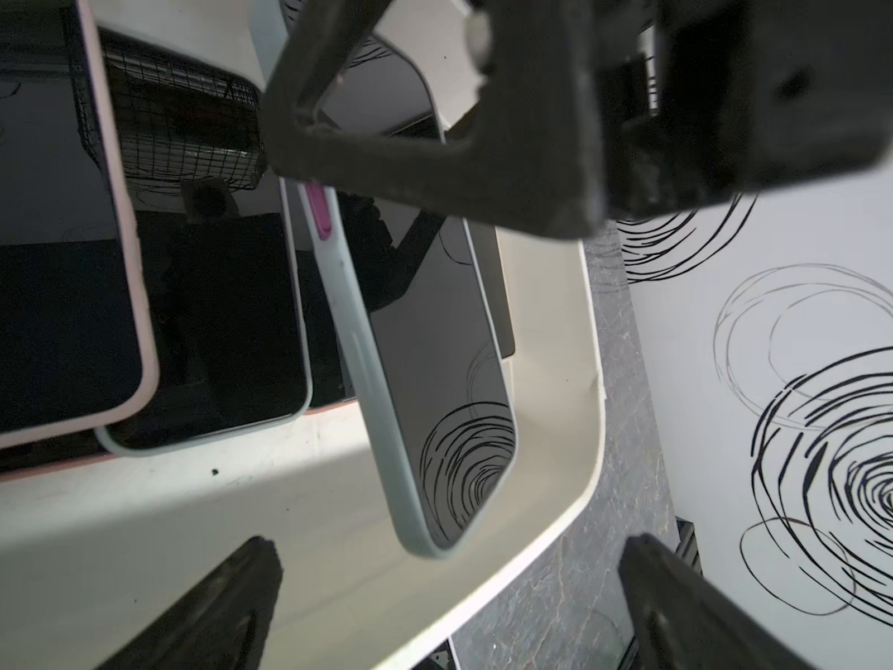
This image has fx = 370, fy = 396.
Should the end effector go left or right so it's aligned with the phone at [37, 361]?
left
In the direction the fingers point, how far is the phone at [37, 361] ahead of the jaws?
3.1 centimeters
